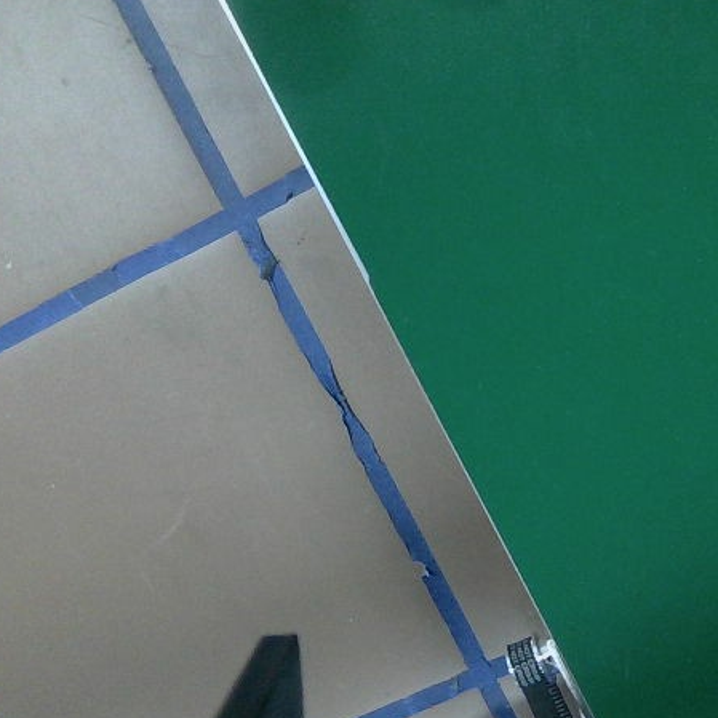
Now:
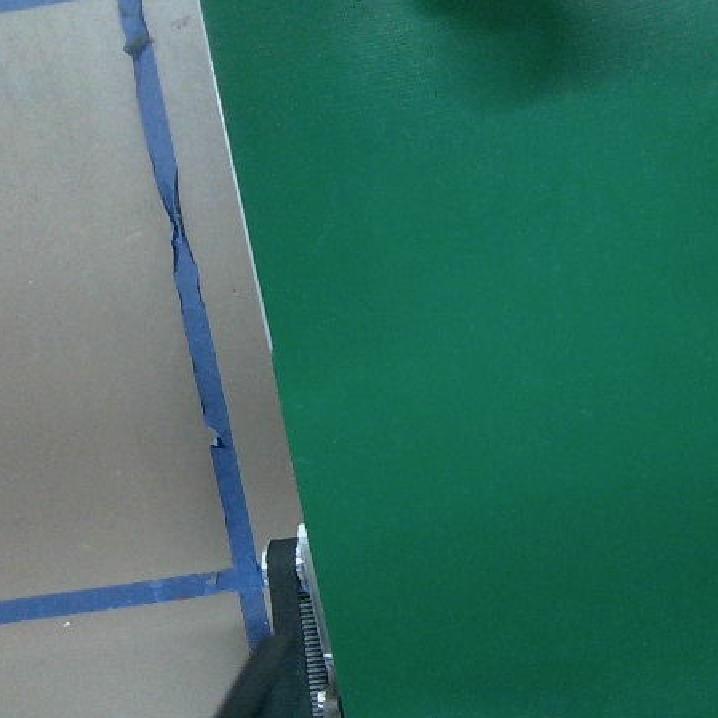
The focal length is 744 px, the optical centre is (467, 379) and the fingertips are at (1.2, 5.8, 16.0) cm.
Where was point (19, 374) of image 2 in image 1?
[247, 561]
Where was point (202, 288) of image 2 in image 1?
[378, 450]
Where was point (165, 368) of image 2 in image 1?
[365, 522]
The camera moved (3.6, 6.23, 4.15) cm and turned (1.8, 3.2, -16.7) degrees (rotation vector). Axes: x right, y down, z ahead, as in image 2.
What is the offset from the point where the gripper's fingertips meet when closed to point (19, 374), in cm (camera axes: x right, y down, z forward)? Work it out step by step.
In image 1: (247, 561)
Lens distortion: small
Without the rotation = (247, 561) rotated by (-1.8, -3.2, 16.7) degrees = (152, 510)
Disparity in y = 510 - 374 = 136 px
Pixels from centre = 510 - 379 = 131 px
Depth = (focal length * move down - pixels from centre * move ahead) / disparity = (744 * 6.23 - 131 * 4.15) / 136 = (4635.12 - 543.65) / 136 = 4091.47 / 136 = 30.1 cm
Right of the camera = (x - centre x) * depth / focal length = (19 - 467) * 30.1 / 744 = -18.1 cm
Down from the camera = (y - centre y) * depth / focal length = (374 - 379) * 30.1 / 744 = -0.2 cm
From the fingertips = (right, down, depth) - fingertips = (-18.1, -0.2, 30.1) - (1.2, 5.8, 16.0) = (-19.3, -6.0, 14.1) cm
Between the fingers? no
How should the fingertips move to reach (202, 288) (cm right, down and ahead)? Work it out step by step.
In image 1: (378, 450)
Lens distortion: small
Without the rotation = (378, 450) rotated by (-1.8, -3.2, 16.7) degrees = (315, 439)
Disparity in y = 439 - 288 = 151 px
Pixels from centre = 439 - 379 = 60 px
Depth = (focal length * move down - pixels from centre * move ahead) / disparity = (744 * 6.23 - 60 * 4.15) / 151 = (4635.12 - 249) / 151 = 4386.12 / 151 = 29.0 cm
Right of the camera = (x - centre x) * depth / focal length = (202 - 467) * 29.0 / 744 = -10.3 cm
Down from the camera = (y - centre y) * depth / focal length = (288 - 379) * 29.0 / 744 = -3.5 cm
From the fingertips = (right, down, depth) - fingertips = (-10.3, -3.5, 29.0) - (1.2, 5.8, 16.0) = (-11.5, -9.3, 13.0) cm
Between the fingers? no
